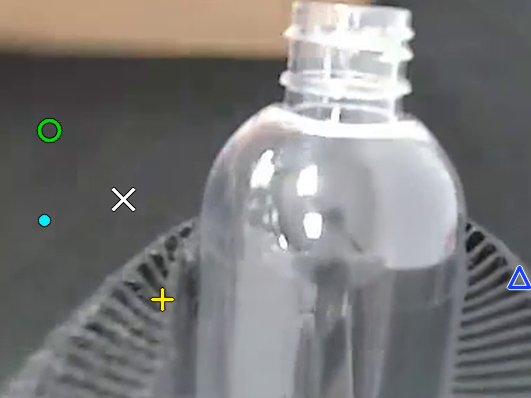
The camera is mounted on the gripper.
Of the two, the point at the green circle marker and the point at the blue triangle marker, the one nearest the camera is the point at the blue triangle marker.
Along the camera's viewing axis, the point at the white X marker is 21.2 cm out.
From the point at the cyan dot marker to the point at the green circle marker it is 3.0 cm.
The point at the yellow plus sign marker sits 10.3 cm from the camera.
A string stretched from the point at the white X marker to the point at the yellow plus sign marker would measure 11.5 cm.
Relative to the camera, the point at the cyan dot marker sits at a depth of 20.5 cm.
